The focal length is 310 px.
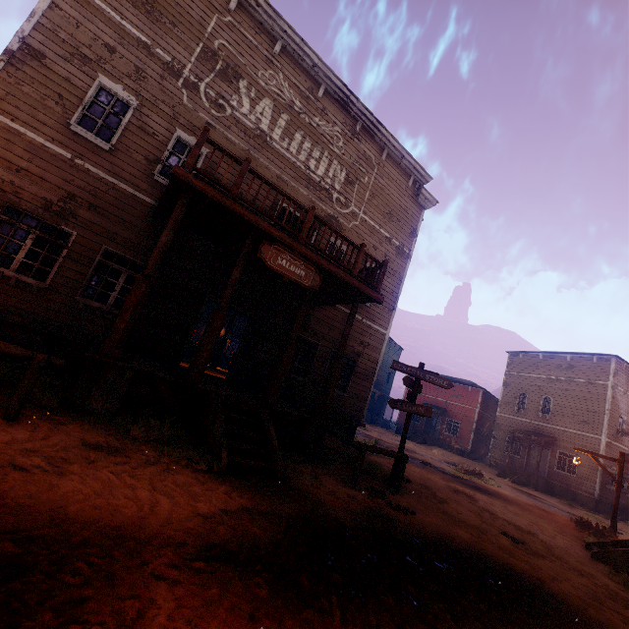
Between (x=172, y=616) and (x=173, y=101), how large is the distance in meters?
11.1

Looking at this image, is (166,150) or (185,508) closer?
(185,508)

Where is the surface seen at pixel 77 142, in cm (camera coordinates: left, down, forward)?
(589, -426, 781)

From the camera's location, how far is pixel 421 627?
290 cm

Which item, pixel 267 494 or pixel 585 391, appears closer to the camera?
pixel 267 494

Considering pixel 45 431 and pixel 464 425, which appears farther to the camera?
pixel 464 425

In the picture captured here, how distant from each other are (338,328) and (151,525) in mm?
9876

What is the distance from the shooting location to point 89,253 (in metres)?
7.96

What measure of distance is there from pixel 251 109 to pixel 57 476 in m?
11.1

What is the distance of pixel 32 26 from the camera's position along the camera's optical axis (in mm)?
7328

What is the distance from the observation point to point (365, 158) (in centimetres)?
1323

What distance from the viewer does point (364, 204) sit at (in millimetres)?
13188

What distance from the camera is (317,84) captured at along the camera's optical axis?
1188 cm

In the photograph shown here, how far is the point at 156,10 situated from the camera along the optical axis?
882cm

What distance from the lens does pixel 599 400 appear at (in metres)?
23.3

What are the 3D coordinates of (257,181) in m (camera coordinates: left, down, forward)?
(1.89, -4.45, 10.52)

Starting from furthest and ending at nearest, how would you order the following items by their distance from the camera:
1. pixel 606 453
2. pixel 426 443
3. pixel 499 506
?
1. pixel 426 443
2. pixel 606 453
3. pixel 499 506

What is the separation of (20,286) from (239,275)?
16.5 feet

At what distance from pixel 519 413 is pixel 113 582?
3288 centimetres

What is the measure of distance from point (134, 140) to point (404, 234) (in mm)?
10954

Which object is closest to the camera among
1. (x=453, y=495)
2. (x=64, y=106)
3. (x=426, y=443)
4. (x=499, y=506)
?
(x=64, y=106)

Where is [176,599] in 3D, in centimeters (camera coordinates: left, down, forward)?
(99, 205, 226)

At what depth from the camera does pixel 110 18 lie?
26.9 feet
